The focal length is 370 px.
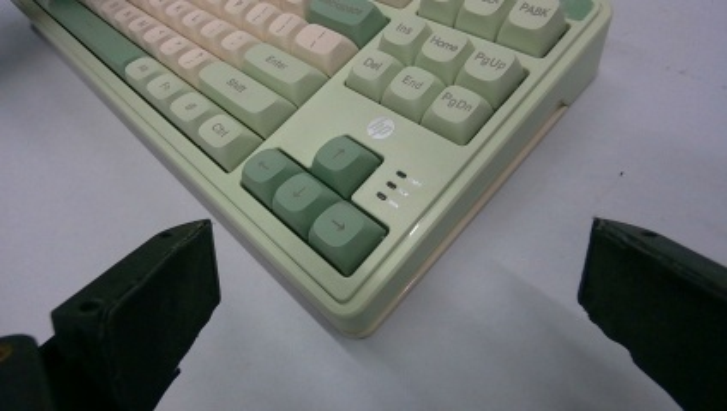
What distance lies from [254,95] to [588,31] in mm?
128

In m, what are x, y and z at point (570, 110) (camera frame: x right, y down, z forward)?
(0.086, -0.039, 0.154)

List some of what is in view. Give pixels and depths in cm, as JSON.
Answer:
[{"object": "keyboard", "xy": [360, 161], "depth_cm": 12.3}]

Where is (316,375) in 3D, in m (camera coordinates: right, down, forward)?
(-0.015, 0.054, 0.118)

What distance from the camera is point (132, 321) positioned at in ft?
0.20

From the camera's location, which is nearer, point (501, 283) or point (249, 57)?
point (501, 283)

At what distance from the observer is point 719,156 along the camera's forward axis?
13.1 centimetres

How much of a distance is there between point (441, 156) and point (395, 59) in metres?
0.05

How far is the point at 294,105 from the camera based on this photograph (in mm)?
149

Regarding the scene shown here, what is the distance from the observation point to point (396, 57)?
0.470 feet

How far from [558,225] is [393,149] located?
63 mm

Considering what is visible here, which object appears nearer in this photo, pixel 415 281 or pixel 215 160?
pixel 415 281

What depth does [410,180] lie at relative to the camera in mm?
120

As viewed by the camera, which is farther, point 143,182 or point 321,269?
point 143,182

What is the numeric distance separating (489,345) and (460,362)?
10 millimetres

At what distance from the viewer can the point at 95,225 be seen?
0.551 feet

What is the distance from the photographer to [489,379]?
10.9 centimetres

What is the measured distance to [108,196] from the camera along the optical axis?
176 millimetres
